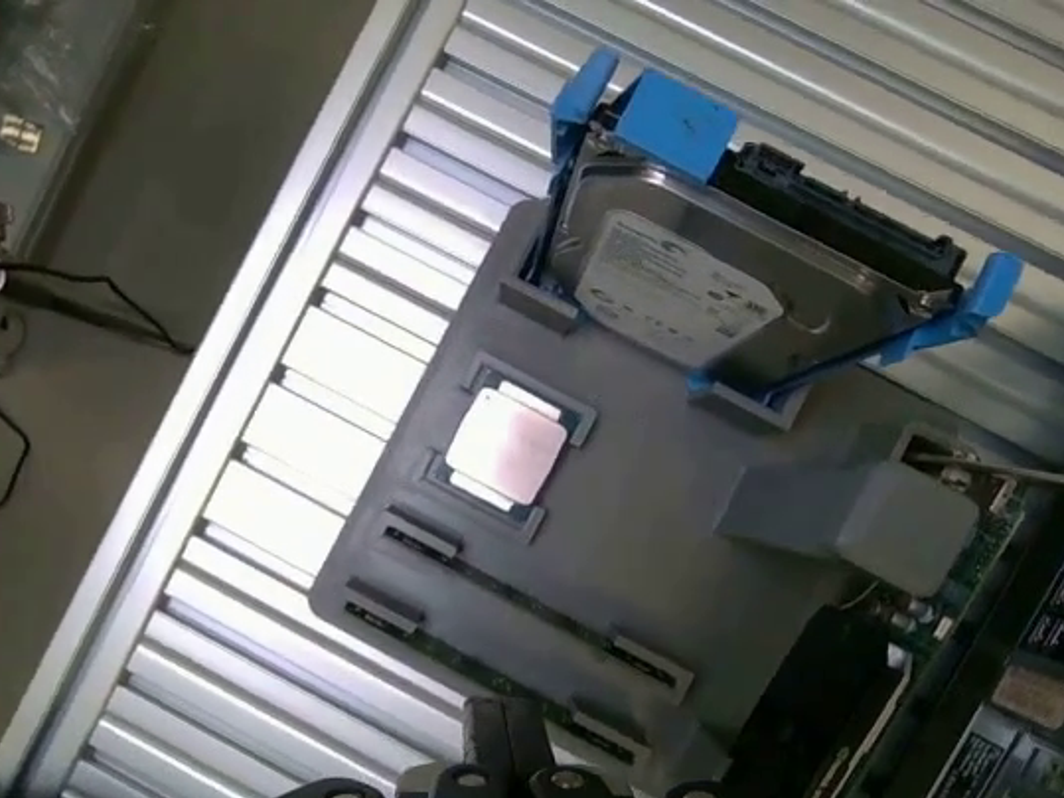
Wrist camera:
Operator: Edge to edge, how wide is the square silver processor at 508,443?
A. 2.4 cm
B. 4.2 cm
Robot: B
